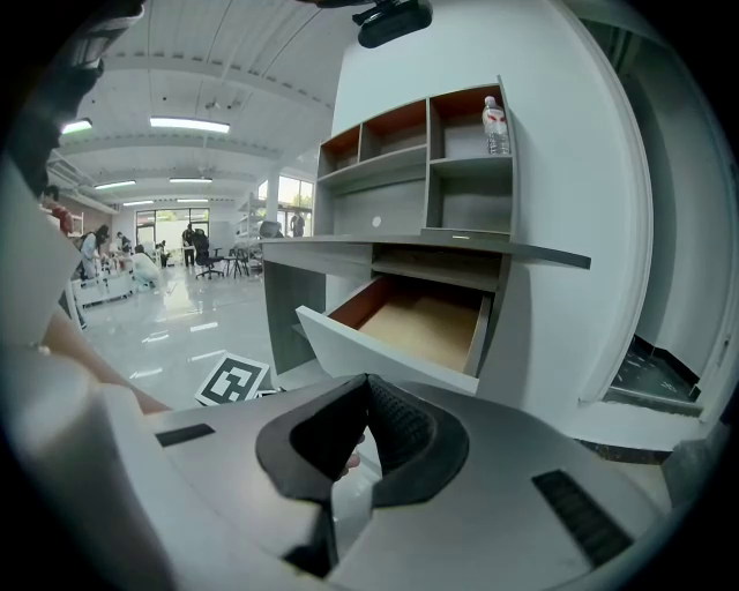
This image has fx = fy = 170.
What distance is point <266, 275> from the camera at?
Roughly 68.5cm
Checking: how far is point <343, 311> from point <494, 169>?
Roughly 55.4cm
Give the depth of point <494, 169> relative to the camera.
Roughly 36.5cm
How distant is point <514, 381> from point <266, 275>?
Roughly 103.8cm
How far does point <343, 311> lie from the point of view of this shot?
Roughly 26.6cm
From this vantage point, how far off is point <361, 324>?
Roughly 28.9cm
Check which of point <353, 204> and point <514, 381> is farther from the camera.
Point <353, 204>
